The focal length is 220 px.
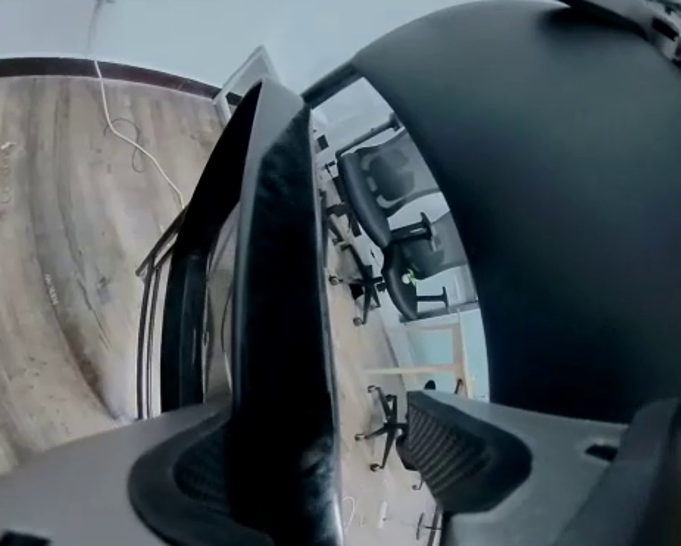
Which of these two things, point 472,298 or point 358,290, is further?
point 472,298

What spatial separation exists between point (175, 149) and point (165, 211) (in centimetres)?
30.9

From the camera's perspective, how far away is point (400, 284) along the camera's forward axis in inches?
57.94

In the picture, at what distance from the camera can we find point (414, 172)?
141.3 centimetres

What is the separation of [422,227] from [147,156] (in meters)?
1.384

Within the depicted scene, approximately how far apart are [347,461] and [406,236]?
152.0cm

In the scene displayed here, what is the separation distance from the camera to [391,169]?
139.9 cm

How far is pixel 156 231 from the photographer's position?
0.627m

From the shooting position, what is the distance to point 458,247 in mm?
1636

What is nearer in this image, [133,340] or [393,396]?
[133,340]

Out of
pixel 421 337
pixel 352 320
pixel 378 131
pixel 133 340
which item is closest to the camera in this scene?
pixel 133 340

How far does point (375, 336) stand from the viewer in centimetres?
198.4

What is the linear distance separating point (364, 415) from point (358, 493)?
1.912ft

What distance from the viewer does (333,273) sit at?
1.588 m

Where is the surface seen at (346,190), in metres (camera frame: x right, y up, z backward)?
(0.028, 0.392, -1.021)

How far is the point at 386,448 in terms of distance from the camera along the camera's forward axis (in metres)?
1.452

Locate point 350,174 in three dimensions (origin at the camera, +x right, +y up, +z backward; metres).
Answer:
(0.049, 0.467, -1.004)

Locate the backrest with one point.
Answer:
[575, 209]
